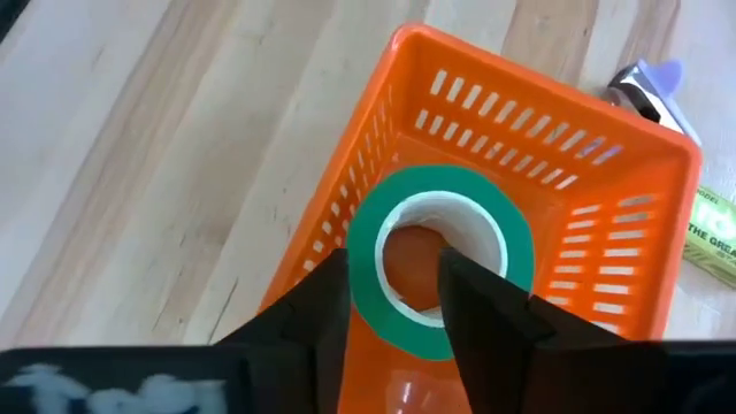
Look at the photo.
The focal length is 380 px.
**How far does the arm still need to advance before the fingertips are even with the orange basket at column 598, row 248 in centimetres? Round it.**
4 centimetres

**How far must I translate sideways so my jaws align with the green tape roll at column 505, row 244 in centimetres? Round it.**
right: 3 centimetres

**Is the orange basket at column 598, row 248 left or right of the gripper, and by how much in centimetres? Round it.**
right: 8 centimetres

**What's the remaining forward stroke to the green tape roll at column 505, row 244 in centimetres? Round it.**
1 centimetre

